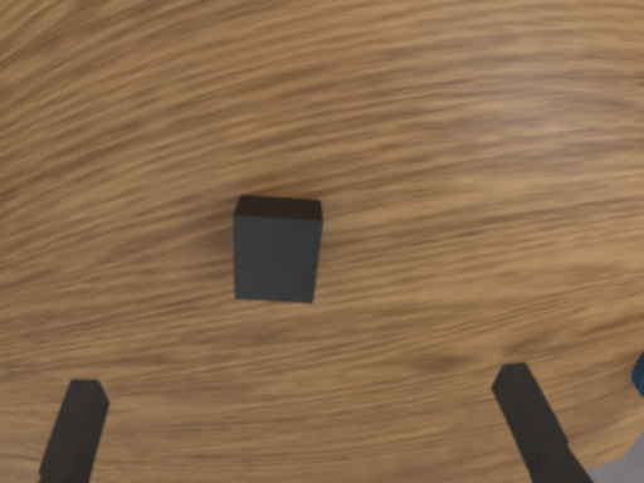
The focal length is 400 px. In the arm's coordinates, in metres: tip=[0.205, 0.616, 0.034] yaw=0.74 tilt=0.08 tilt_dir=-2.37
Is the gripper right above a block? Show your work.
Block: at (276, 248)
Where the gripper would land: (304, 187)
Gap right in the image ≈ -0.014 m
Gap up in the image ≈ -0.023 m
Image right, in the arm's axes = (cos(yaw), sin(yaw)) = (cos(0.74), sin(0.74)) = (0.738, 0.674)
Image up, in the arm's axes = (-sin(yaw), cos(yaw)) = (-0.674, 0.738)
Move = gap right * image right + gap up * image up = -0.014 * (0.738, 0.674) + (-0.023) * (-0.674, 0.738) = (0.005, -0.026) m
New position = tip + move = (0.205, 0.616) + (0.005, -0.026) = (0.210, 0.590) m
Length of the move = sqrt(0.005^2 + (-0.026)^2) = 0.026 m
Lined up (within 0.02 m)? 0.026 >= 0.02, so no
